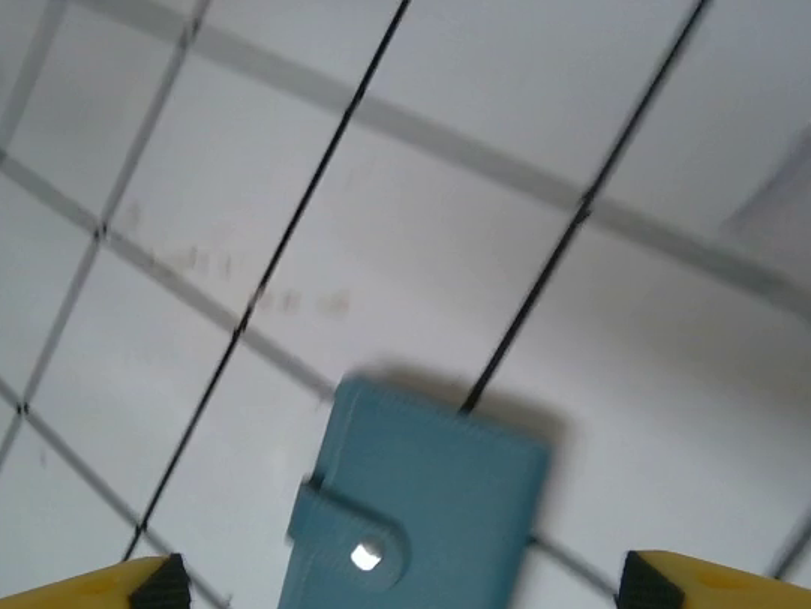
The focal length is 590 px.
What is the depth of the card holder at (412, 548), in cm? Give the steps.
Physical span: about 8.1 cm
Opposite edges: (289, 523), (511, 591)
Span in pixels = sqrt((511 - 289)^2 + (591 - 523)^2) = 232 px
Depth = focal length * physical span / span in pixels = 590 * 8.1 / 232 = 20.6 cm
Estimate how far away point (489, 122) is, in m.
0.20
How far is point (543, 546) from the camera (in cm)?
18.8
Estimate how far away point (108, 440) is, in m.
0.27
